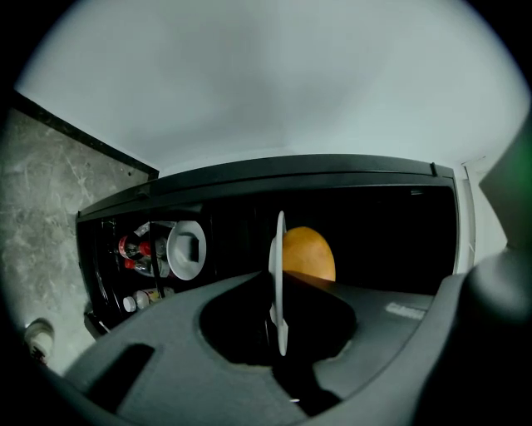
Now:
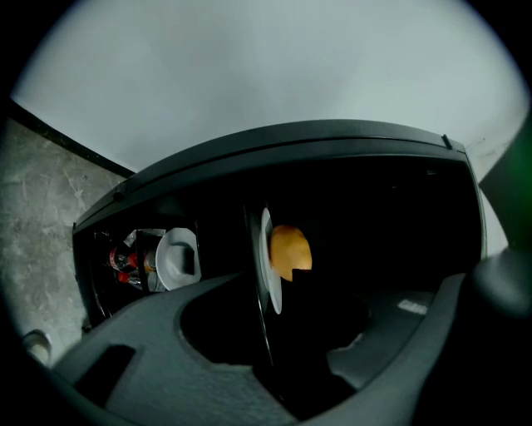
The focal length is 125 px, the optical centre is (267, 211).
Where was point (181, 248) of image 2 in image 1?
[188, 238]
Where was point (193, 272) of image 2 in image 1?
[197, 259]
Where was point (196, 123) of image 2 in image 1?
[204, 118]
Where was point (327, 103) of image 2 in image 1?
[333, 110]
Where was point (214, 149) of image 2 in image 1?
[236, 171]
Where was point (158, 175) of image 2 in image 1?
[186, 186]
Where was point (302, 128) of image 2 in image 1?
[306, 162]
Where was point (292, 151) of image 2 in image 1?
[295, 181]
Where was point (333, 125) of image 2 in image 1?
[330, 160]
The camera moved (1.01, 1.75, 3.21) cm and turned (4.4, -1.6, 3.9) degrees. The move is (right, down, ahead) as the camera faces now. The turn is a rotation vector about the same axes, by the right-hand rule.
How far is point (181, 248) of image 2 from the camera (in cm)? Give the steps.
In image 1: (188, 238)
Lens distortion: too large to triangulate
Depth by eye ≈ 23.8 cm
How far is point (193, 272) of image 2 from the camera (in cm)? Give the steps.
In image 1: (197, 259)
Lens distortion: too large to triangulate
Depth by eye ≈ 24.5 cm
